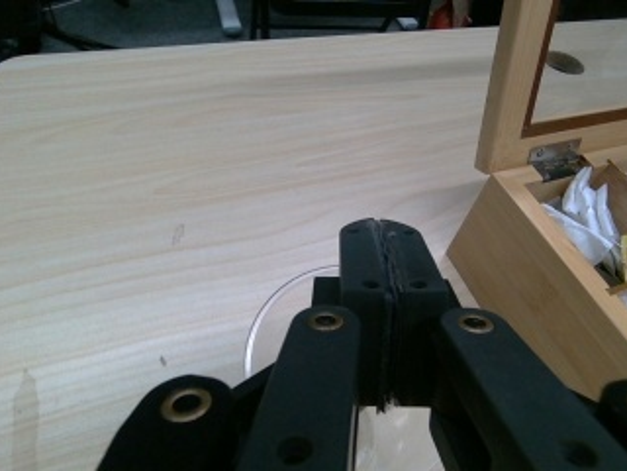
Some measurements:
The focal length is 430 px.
<question>What's the depth to the spot at pixel 473,393?</question>
<answer>60 mm.</answer>
<question>Range to the spot at pixel 604,242?</question>
<answer>195 mm.</answer>
<question>distance from camera to the spot at pixel 265,101?</question>
<answer>364 mm.</answer>
